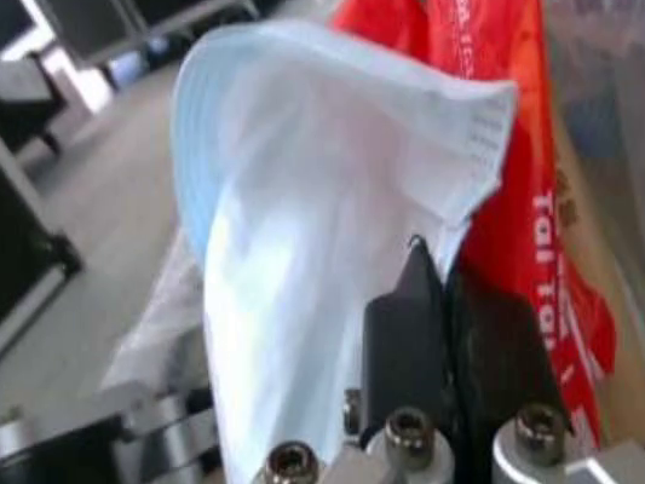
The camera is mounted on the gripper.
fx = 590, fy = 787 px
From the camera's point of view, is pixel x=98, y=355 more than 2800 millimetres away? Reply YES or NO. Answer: NO
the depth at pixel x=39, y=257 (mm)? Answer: Roughly 1559 millimetres
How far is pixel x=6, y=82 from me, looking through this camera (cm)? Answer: Roughly 154.3 centimetres
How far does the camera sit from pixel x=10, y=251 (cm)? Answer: Roughly 151.3 centimetres
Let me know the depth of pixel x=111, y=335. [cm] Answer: Roughly 127.6 centimetres
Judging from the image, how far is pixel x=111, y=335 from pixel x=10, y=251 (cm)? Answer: Roughly 41.7 centimetres
